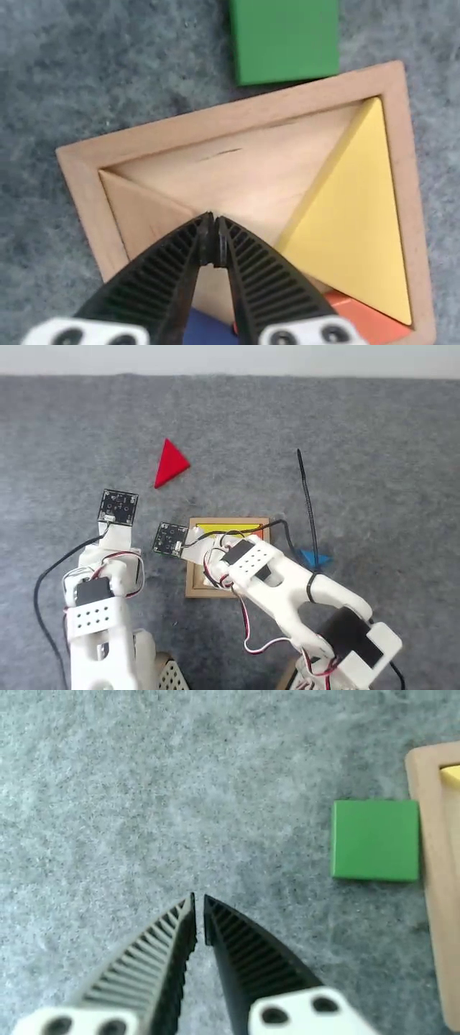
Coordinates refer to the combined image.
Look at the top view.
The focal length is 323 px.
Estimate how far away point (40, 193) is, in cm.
11.0
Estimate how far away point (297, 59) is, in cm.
11.1
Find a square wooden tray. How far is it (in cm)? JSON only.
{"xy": [223, 118], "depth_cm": 11.3}
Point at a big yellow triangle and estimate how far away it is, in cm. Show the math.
Pixel: (352, 230)
Opposite edges: (287, 226), (396, 210)
Size in pixels = √((396 - 287)² + (226 - 210)²) = 110 px
Actual size ≈ 4.3 cm
Distance from the camera = focal length · actual size / size in pixels = 323 · 4.3 / 110 = 12.6 cm
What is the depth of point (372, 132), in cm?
12.0
